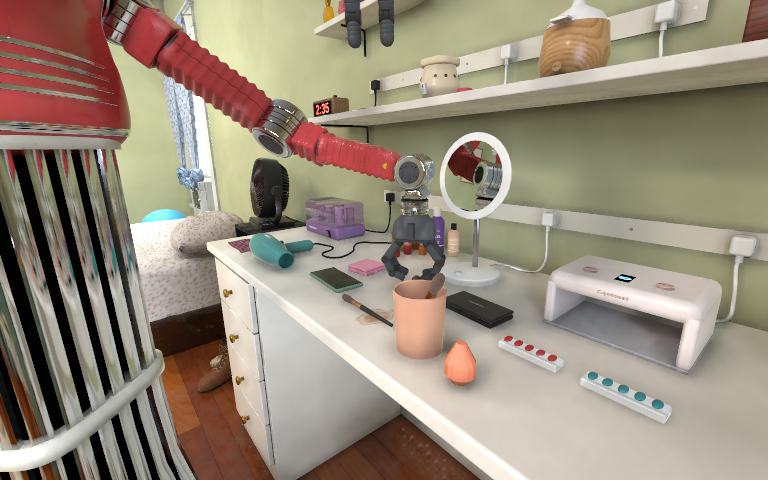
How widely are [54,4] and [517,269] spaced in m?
0.95

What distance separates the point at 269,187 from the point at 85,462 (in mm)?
1227

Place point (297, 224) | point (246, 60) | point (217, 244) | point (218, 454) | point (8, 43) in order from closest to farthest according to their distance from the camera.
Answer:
1. point (8, 43)
2. point (217, 244)
3. point (218, 454)
4. point (297, 224)
5. point (246, 60)

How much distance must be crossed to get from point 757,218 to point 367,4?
1.06 m

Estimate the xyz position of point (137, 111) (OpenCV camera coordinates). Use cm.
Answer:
(-254.9, -132.9, 364.1)

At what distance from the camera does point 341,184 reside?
156.9 centimetres

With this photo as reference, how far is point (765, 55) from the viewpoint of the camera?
39.3 cm

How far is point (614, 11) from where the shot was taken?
69.0 centimetres

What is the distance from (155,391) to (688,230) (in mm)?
1041

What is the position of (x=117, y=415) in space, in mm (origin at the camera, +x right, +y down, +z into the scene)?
(-441, 290, 582)

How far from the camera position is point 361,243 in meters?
1.17

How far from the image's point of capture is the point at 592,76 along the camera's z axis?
528 mm

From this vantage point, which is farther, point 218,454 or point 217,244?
point 218,454

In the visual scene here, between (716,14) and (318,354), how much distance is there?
1.20 metres

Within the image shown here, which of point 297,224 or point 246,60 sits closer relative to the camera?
point 297,224

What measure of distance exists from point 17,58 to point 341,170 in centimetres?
115.9

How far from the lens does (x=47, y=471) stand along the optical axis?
0.49 meters

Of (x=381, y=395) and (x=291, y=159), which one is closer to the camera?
(x=381, y=395)

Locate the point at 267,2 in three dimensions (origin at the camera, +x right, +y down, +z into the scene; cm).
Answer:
(-60.3, -122.9, 182.2)

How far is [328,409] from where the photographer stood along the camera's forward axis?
3.955 ft

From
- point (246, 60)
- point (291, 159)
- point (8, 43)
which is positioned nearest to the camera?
point (8, 43)

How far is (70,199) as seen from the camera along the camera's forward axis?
50.0cm

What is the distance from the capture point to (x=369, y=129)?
1347 millimetres
